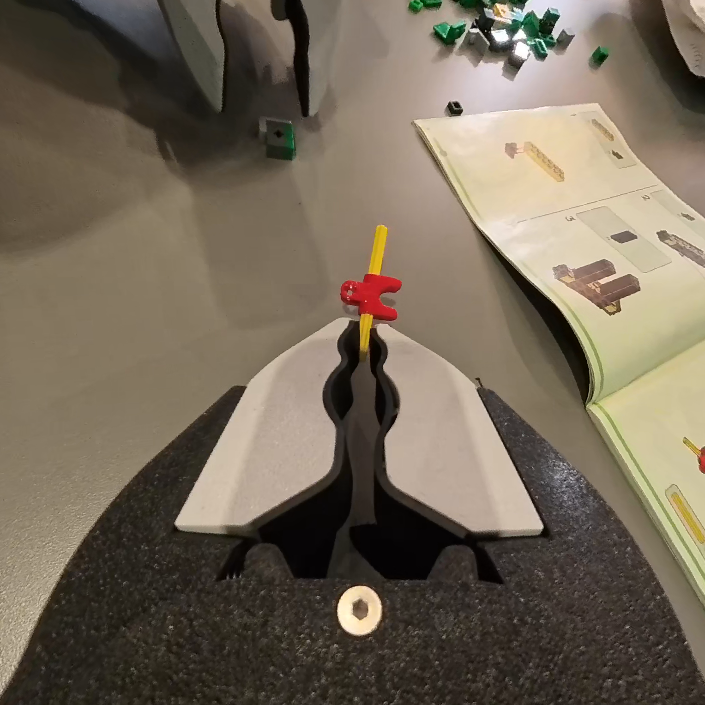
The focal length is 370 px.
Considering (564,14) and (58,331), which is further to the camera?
(564,14)

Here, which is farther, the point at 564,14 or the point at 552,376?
the point at 564,14

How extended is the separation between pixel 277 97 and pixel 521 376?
196mm

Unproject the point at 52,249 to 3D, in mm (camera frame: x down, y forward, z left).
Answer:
(-40, 146, 114)

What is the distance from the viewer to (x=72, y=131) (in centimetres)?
16.6

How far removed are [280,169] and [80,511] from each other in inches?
6.48

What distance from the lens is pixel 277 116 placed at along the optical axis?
0.653 ft

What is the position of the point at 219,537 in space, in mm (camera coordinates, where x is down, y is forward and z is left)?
(31, 63, 22)

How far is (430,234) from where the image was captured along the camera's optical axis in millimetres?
197

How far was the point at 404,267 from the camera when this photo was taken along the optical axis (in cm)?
18.5

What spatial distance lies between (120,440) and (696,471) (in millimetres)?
260

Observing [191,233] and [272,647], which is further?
[191,233]

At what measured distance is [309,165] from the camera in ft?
0.634

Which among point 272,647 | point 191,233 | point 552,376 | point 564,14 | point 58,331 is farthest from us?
point 564,14

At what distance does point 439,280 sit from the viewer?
188 mm

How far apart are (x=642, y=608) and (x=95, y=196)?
0.208m

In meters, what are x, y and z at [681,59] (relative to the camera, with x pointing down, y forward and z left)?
(-0.290, 0.358, -0.326)

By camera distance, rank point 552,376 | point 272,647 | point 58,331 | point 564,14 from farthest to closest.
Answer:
point 564,14, point 552,376, point 58,331, point 272,647

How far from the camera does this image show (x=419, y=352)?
0.355 feet

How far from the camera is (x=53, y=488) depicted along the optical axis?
0.120 m

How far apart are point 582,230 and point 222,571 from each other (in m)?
0.251

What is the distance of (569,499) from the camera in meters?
0.067

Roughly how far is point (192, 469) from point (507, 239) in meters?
0.196
